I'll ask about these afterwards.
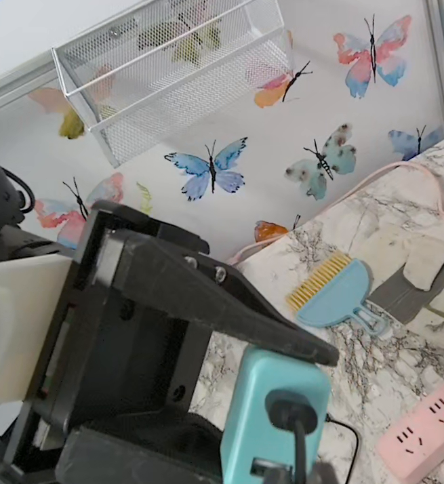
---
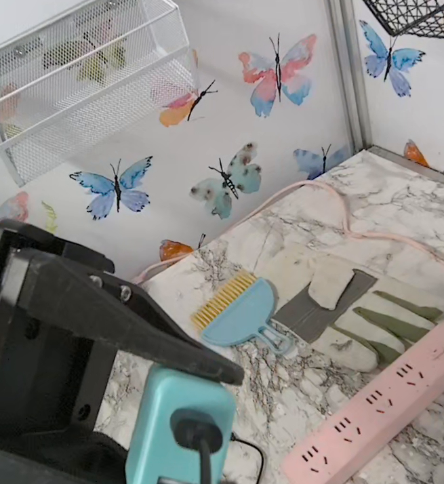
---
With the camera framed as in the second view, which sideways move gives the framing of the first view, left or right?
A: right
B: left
B
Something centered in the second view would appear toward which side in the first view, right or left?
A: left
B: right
B
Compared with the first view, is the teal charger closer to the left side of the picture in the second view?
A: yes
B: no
A
